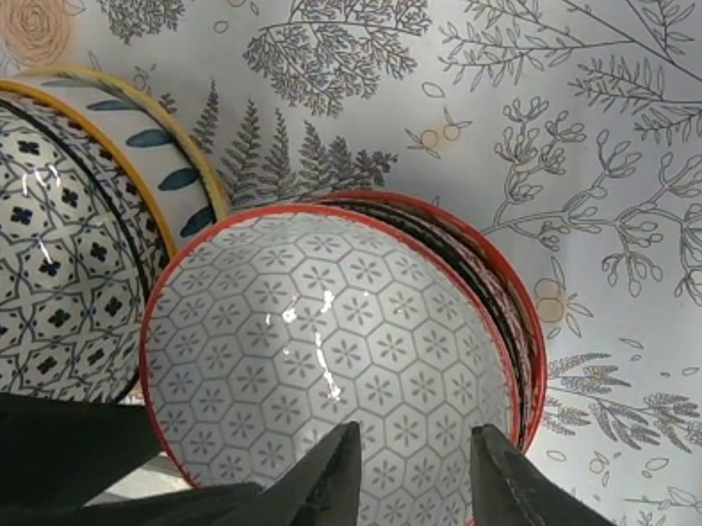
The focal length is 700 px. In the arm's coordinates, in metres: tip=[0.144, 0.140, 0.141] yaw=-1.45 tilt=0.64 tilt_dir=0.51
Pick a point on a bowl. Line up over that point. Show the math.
Bowl: pixel (302, 318)
Spot straight below the gripper: (474, 351)
Error right in the image ~ -0.066 m
Error up in the image ~ 0.000 m
Image right, in the arm's axes = (cos(yaw), sin(yaw)) = (cos(-1.45), sin(-1.45)) = (0.121, -0.993)
Image up, in the arm's axes = (-sin(yaw), cos(yaw)) = (0.993, 0.121)
Move = error right * image right + error up * image up = -0.066 * (0.121, -0.993) + 0.000 * (0.993, 0.121) = (-0.008, 0.066) m
New position = tip + move = (0.144, 0.140) + (-0.008, 0.066) = (0.136, 0.206) m
Length of the move = sqrt((-0.008)**2 + 0.066**2) = 0.066 m
Lined up to begin with (within 0.02 m)? 0.066 >= 0.02, so no
